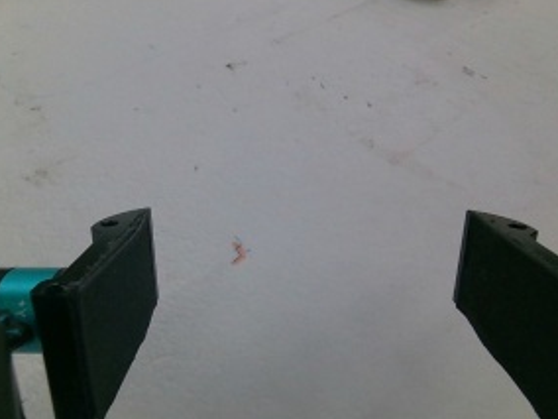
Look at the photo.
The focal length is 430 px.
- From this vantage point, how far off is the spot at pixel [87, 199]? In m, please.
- 0.195 meters.
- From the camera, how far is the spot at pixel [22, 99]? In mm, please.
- 241 millimeters.
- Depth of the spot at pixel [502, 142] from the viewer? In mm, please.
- 227 millimeters.
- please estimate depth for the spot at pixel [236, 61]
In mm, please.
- 270 millimeters.
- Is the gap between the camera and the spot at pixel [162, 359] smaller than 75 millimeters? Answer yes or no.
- No.
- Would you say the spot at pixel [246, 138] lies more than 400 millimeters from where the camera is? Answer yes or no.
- No.
